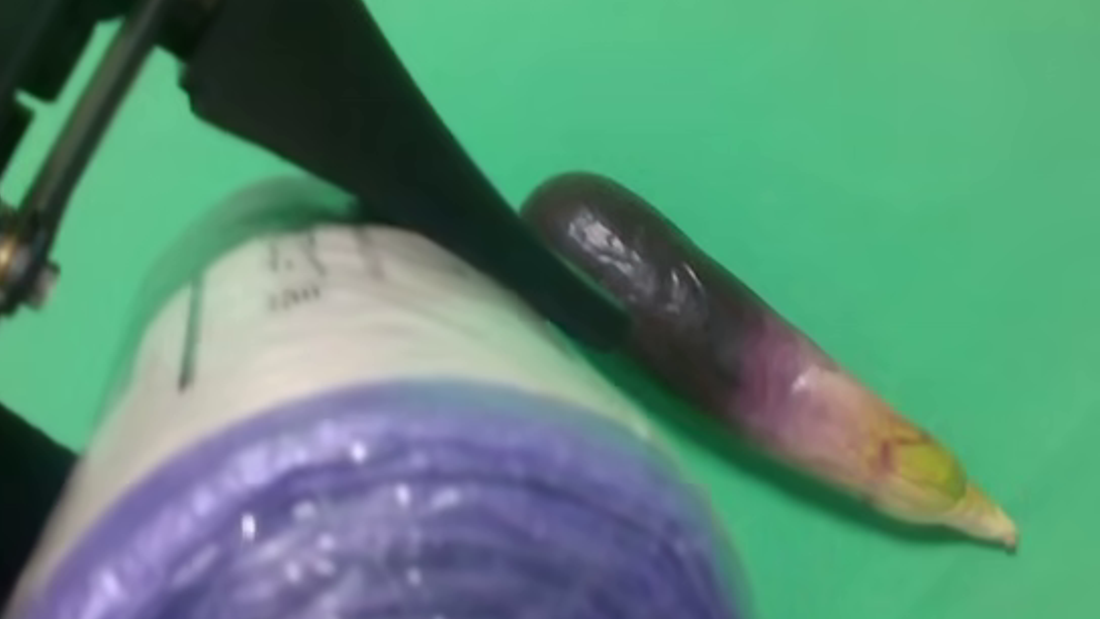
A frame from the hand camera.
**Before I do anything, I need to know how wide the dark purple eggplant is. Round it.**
~3 cm

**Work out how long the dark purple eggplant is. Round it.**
~16 cm

